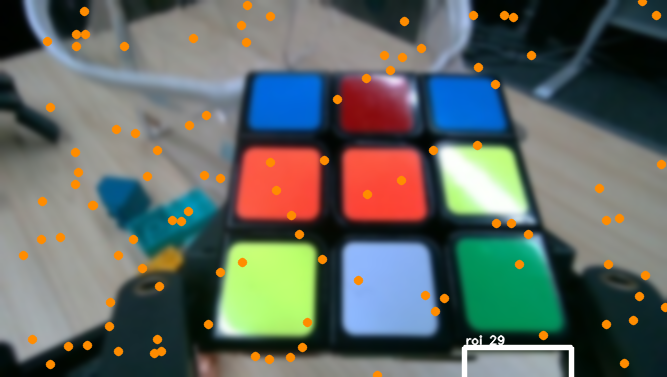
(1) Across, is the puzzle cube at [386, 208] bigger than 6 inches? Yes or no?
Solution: no
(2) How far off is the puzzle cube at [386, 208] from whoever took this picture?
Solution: 3 inches or so.
